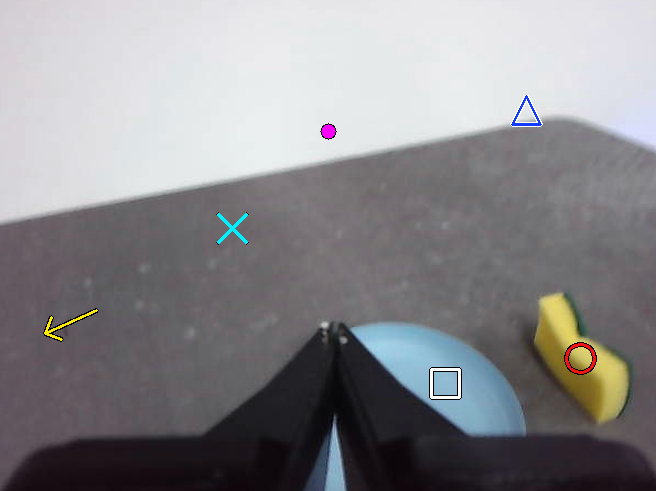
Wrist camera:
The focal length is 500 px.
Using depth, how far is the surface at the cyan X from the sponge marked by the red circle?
around 0.470 metres
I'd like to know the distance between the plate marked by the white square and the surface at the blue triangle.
around 0.816 metres
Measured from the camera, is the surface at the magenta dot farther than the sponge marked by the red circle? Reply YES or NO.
YES
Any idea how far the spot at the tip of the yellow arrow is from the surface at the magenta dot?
around 0.550 metres
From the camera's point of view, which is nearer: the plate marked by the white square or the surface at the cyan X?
the plate marked by the white square
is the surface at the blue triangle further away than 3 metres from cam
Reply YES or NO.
NO
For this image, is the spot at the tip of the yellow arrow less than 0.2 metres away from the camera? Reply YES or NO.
NO
